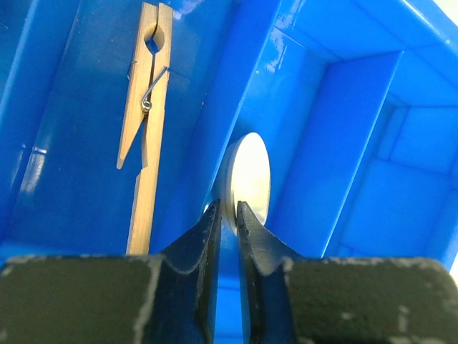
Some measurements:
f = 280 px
forward gap from the gripper tips along the approach axis to the wooden clip at 148,73	3.7 cm
fingertips → the large blue divided bin at 346,84	11.4 cm
the wooden clip at 148,73 sideways distance from gripper	left 3.6 cm
